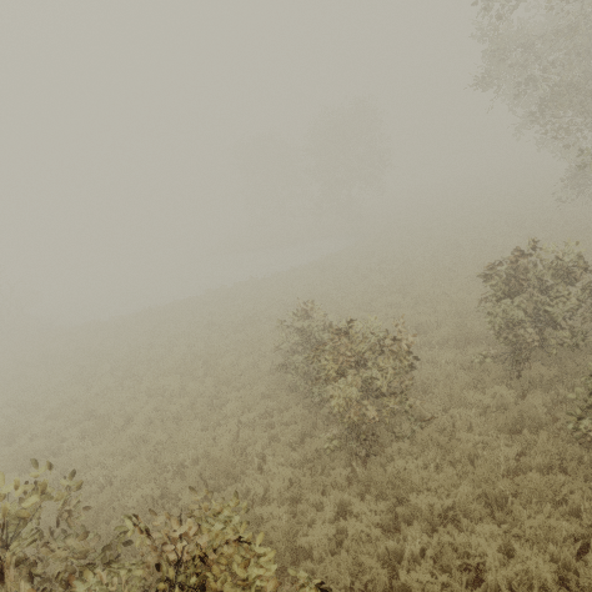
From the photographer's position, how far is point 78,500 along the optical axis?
5288mm

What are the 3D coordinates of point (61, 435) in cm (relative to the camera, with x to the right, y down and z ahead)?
(-712, 423, 1152)

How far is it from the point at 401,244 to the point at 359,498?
70.3 feet

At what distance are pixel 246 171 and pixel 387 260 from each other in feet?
105

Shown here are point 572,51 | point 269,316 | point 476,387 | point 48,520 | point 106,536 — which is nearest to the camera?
point 106,536

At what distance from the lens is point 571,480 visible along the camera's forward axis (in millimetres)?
6526

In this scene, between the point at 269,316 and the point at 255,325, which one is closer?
the point at 255,325

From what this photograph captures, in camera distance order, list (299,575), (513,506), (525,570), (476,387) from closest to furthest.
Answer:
(299,575) → (525,570) → (513,506) → (476,387)

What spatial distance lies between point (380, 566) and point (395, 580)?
24 cm

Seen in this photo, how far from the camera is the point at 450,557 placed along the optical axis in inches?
219

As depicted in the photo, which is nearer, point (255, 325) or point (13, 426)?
point (13, 426)

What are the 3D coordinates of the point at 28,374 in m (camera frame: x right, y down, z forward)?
(-12.38, 3.60, 17.47)

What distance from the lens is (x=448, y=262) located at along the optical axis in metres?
19.1

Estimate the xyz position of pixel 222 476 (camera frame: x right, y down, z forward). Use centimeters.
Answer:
(-151, 369, 799)

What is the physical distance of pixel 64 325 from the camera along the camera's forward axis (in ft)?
94.5

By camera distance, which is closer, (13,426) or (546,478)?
(546,478)

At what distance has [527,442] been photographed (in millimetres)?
7664

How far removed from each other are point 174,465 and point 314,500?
11.8ft

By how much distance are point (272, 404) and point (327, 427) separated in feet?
5.89

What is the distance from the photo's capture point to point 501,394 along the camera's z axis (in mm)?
8736

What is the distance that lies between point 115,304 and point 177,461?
26.9m
